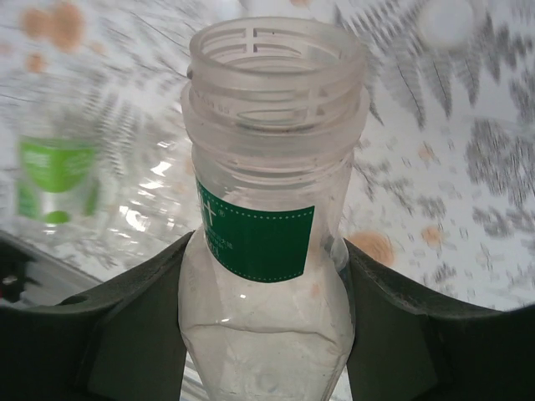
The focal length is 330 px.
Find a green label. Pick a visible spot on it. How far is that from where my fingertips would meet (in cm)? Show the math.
Where the fingertips would meet: pixel (265, 241), depth ≈ 14.9 cm
Green label: pixel (56, 164), depth ≈ 29.6 cm
Forward = object depth − fingertip depth = 29.6 − 14.9 = 14.7 cm
Right of the fingertips ≈ -19.1 cm
Down from the fingertips ≈ -5.0 cm
Distance = √(forward² + right² + down²) = √(14.7² + (-19.1)² + (-5.0)²) = 24.6 cm
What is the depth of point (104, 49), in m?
0.319
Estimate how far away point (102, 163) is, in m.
0.343
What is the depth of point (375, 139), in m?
0.262
